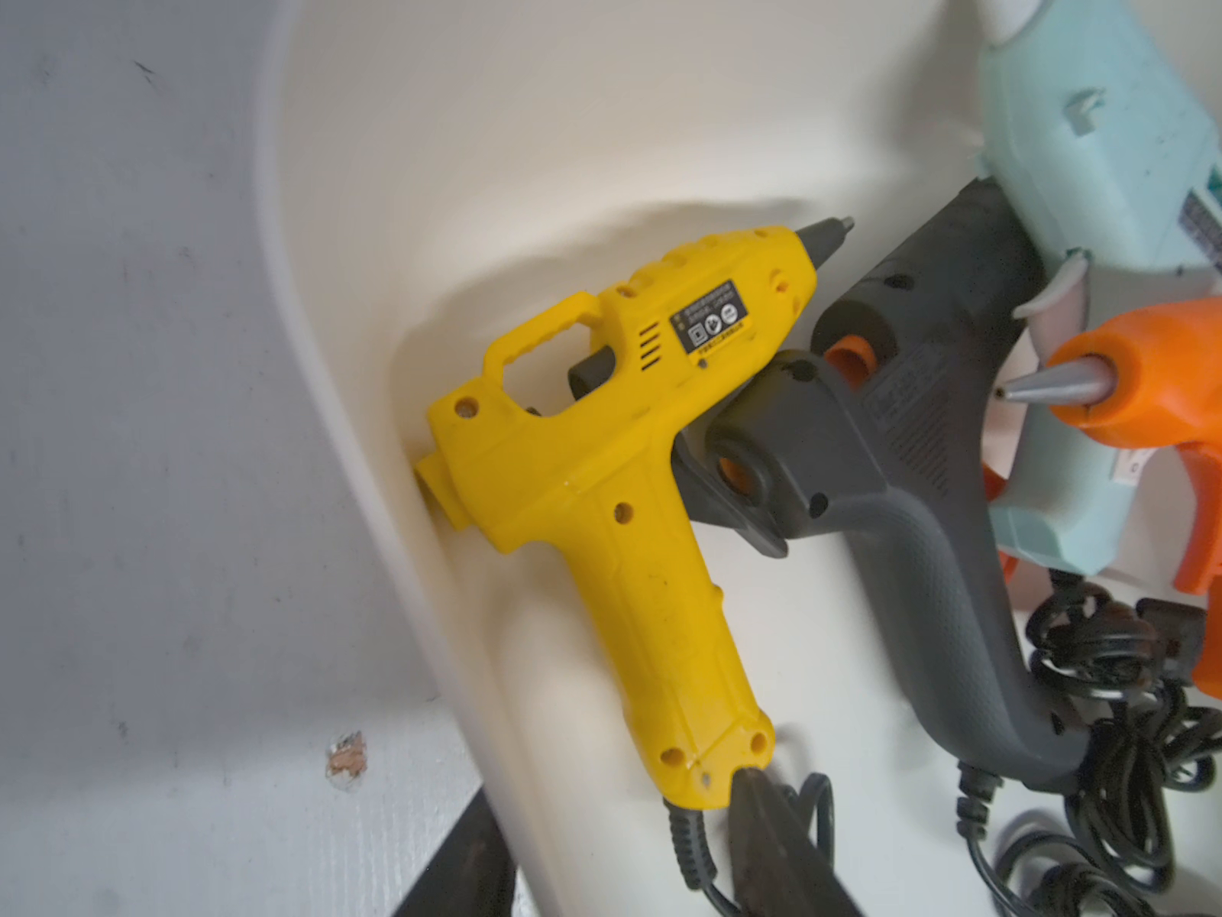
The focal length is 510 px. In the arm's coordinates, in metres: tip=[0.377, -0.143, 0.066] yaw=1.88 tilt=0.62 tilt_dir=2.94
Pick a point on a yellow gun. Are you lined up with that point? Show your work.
Yellow gun: pixel (616, 491)
Spot straight below the gripper: (521, 684)
Offset right in the image ≈ 0.011 m
Offset up in the image ≈ 0.047 m
Image right, in the arm's axes = (cos(yaw), sin(yaw)) = (cos(1.88), sin(1.88)) = (-0.304, 0.953)
Image up, in the arm's axes = (-sin(yaw), cos(yaw)) = (-0.953, -0.304)
Move = offset right * image right + offset up * image up = 0.011 * (-0.304, 0.953) + 0.047 * (-0.953, -0.304) = (-0.048, -0.004) m
Target = tip + move = (0.377, -0.143) + (-0.048, -0.004) = (0.329, -0.147) m
Length of the move = sqrt((-0.048)^2 + (-0.004)^2) = 0.048 m
Lined up (within 0.02 m)? 0.048 >= 0.02, so no
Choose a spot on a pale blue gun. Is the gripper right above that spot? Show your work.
Pale blue gun: pixel (1109, 175)
Spot straight below the gripper: (521, 684)
Offset right in the image ≈ 0.127 m
Offset up in the image ≈ 0.118 m
Image right, in the arm's axes = (cos(yaw), sin(yaw)) = (cos(1.88), sin(1.88)) = (-0.304, 0.953)
Image up, in the arm's axes = (-sin(yaw), cos(yaw)) = (-0.953, -0.304)
Move = offset right * image right + offset up * image up = 0.127 * (-0.304, 0.953) + 0.118 * (-0.953, -0.304) = (-0.151, 0.085) m
Target = tip + move = (0.377, -0.143) + (-0.151, 0.085) = (0.226, -0.058) m
Length of the move = sqrt((-0.151)^2 + 0.085^2) = 0.173 m
Lined up (within 0.02 m)? 0.173 >= 0.02, so no
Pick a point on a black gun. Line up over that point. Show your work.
Black gun: pixel (935, 477)
Spot straight below the gripper: (521, 684)
Offset right in the image ≈ 0.099 m
Offset up in the image ≈ 0.051 m
Image right, in the arm's axes = (cos(yaw), sin(yaw)) = (cos(1.88), sin(1.88)) = (-0.304, 0.953)
Image up, in the arm's axes = (-sin(yaw), cos(yaw)) = (-0.953, -0.304)
Move = offset right * image right + offset up * image up = 0.099 * (-0.304, 0.953) + 0.051 * (-0.953, -0.304) = (-0.079, 0.079) m
Target = tip + move = (0.377, -0.143) + (-0.079, 0.079) = (0.298, -0.064) m
Length of the move = sqrt((-0.079)^2 + 0.079^2) = 0.112 m
Lined up already (within 0.02 m)? 0.112 >= 0.02, so no
